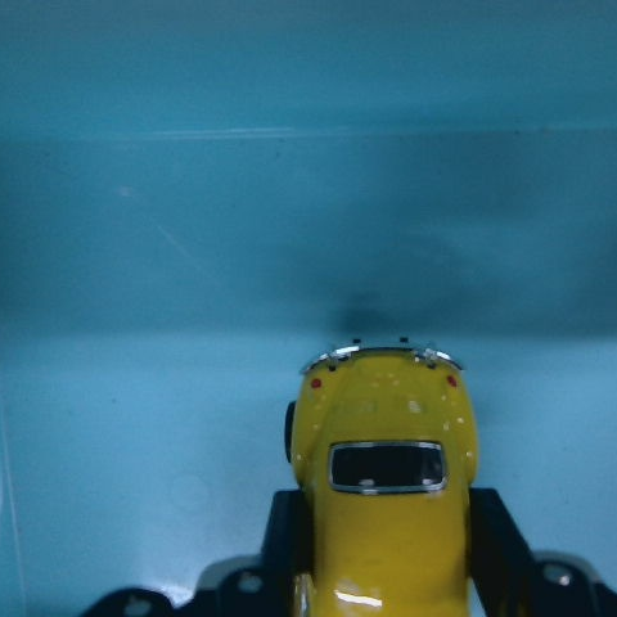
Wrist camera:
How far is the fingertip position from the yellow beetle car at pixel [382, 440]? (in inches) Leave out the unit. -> 1.6
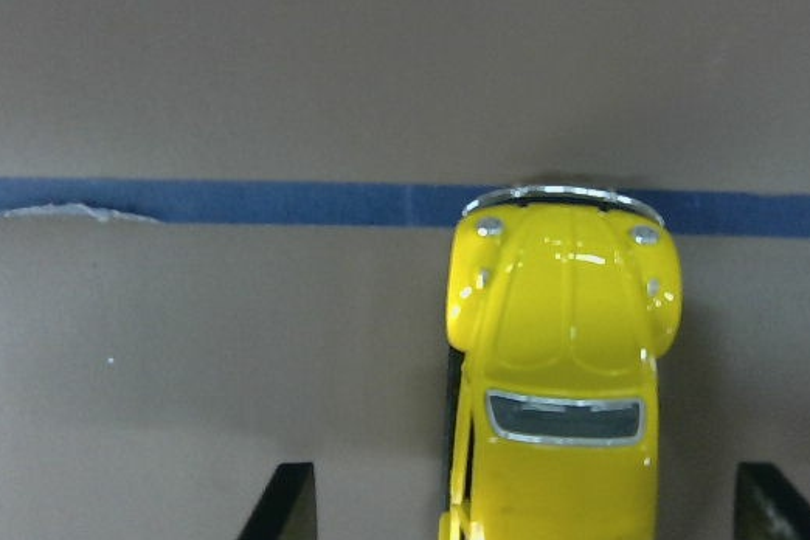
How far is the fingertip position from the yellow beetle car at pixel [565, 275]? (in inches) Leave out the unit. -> 2.1
